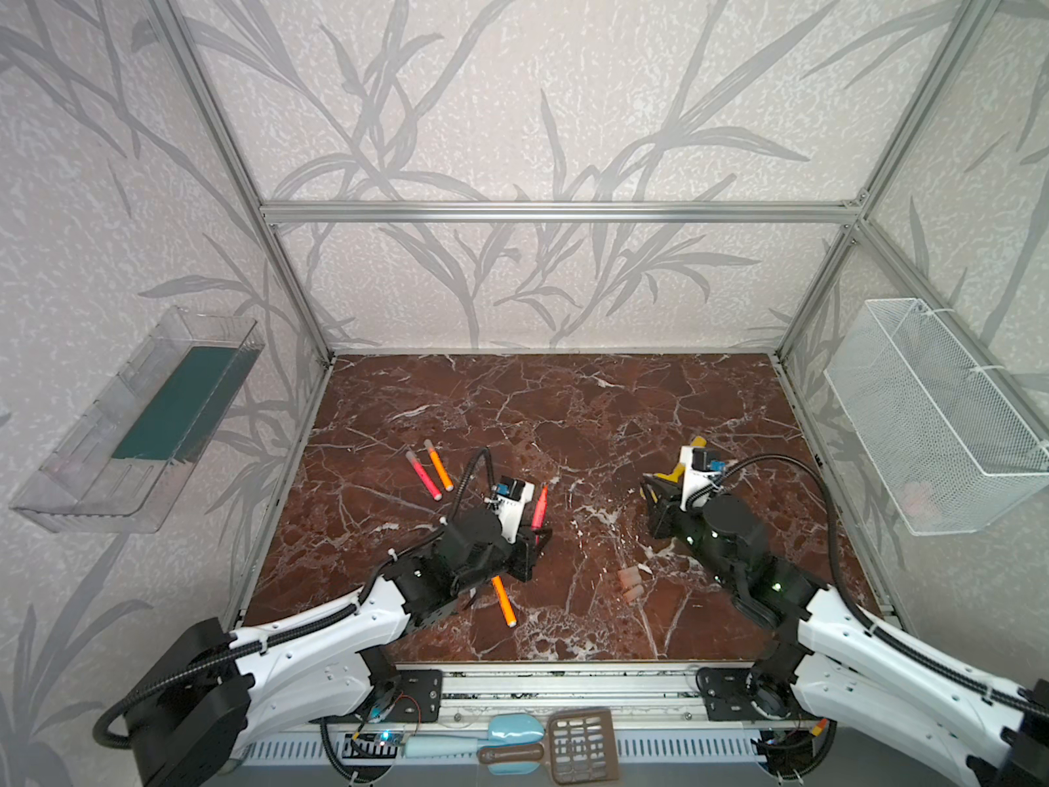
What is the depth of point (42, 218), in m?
0.560
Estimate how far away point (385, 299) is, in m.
1.153
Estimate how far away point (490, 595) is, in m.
0.857
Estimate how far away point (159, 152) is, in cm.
73.6
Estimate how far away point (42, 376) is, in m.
0.562
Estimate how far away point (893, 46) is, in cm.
77.8
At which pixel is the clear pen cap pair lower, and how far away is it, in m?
(629, 576), 0.871 m
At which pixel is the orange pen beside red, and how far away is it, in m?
(429, 445), 1.053 m
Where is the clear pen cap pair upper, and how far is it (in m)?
(627, 578), 0.870 m
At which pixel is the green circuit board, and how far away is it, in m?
(385, 742), 0.714 m
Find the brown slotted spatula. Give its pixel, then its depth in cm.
(579, 747), 71.5 cm
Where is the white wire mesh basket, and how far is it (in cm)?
(954, 459), 63.5 cm
